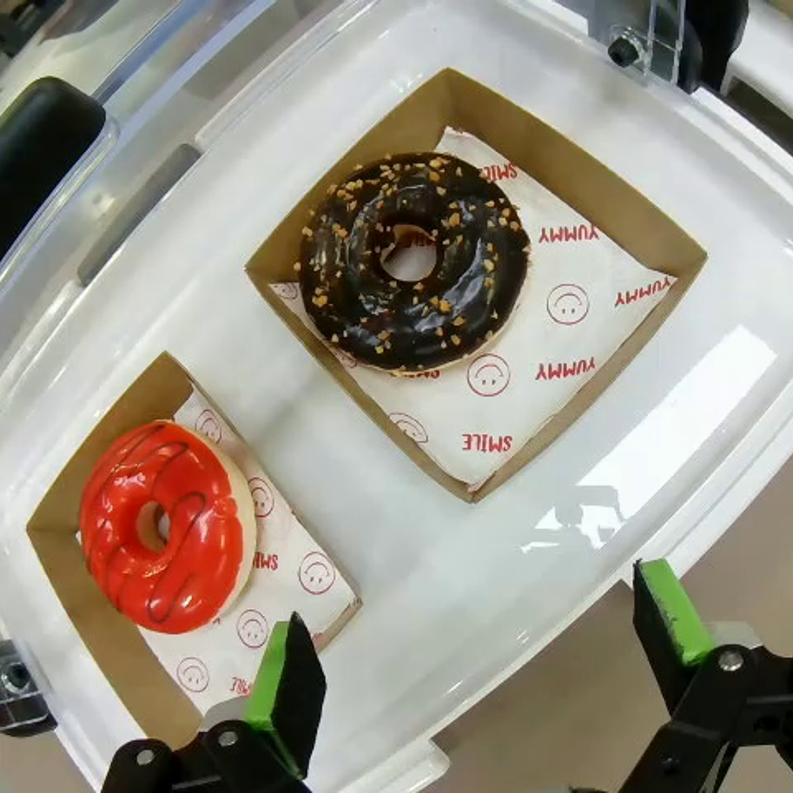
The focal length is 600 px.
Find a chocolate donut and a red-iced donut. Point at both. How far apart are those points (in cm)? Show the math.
Chocolate donut: pixel (400, 326), depth ≈ 23.5 cm
Red-iced donut: pixel (172, 587), depth ≈ 23.0 cm
Gap in the image plane ≈ 14.2 cm
Depth gap = 23.5 - 23.0 = 0.5 cm
Distance = √(gap in the image plane² + depth gap²) = √(14.2² + 0.5²) = 14.2 cm
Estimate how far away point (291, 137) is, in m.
0.280
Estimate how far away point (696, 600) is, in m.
0.224
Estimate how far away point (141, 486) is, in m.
0.242
